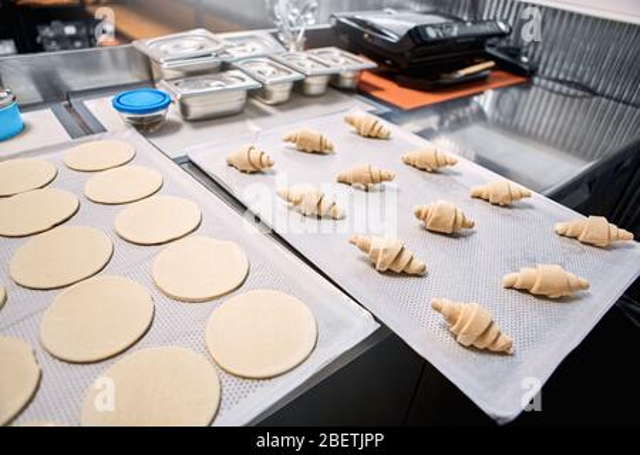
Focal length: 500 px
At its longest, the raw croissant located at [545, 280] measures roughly 0.109 metres.
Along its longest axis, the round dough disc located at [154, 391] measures 0.150 metres.
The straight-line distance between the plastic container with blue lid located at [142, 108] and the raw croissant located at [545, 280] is 0.699 metres.
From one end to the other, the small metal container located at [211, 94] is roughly 0.165 metres.
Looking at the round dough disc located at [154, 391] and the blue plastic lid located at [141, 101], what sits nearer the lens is the round dough disc.
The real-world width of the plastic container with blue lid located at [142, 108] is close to 0.098 metres.
